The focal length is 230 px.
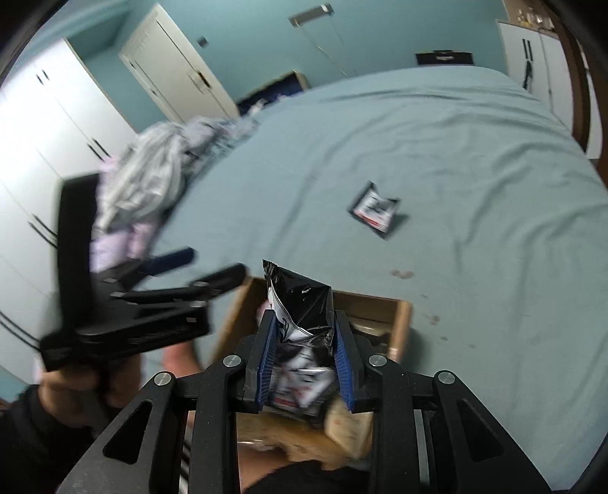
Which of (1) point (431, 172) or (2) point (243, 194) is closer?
(1) point (431, 172)

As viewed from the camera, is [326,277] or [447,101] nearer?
[326,277]

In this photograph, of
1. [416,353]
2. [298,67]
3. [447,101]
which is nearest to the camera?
[416,353]

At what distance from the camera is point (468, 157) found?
0.911 ft

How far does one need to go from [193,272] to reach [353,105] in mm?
606

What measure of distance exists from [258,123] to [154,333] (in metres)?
1.019

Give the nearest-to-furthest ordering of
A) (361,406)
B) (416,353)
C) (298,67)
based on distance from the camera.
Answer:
1. (361,406)
2. (416,353)
3. (298,67)

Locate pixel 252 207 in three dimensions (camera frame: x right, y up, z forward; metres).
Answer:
(-0.101, 0.103, 0.465)

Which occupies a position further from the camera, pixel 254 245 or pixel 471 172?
pixel 254 245

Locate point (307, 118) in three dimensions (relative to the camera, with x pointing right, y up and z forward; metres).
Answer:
(0.018, 0.446, 0.657)

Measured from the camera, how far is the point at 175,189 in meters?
0.755

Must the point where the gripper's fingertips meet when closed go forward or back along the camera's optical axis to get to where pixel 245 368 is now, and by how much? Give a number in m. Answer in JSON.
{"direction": "back", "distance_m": 0.053}

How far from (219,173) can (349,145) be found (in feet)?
1.525

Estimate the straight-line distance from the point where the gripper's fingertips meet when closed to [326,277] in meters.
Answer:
0.155

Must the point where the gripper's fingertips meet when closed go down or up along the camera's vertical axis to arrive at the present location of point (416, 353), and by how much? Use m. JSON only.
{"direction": "down", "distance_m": 0.051}

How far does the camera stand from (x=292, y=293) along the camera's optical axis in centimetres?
12.1

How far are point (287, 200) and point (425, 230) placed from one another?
24.9 cm

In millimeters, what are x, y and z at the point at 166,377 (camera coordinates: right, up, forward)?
(-47, -41, 64)

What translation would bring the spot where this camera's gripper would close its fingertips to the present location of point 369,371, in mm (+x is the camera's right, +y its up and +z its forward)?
(23, -4, -55)

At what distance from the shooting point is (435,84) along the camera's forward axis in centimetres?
44.6

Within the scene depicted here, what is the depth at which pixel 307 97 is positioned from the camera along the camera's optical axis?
79.9 cm

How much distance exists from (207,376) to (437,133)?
1.575 ft

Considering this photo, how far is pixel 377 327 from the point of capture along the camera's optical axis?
0.206 meters

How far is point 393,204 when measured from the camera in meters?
0.273

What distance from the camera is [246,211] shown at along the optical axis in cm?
46.5

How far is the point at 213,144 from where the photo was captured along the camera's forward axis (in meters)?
0.879

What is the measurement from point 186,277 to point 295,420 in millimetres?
367
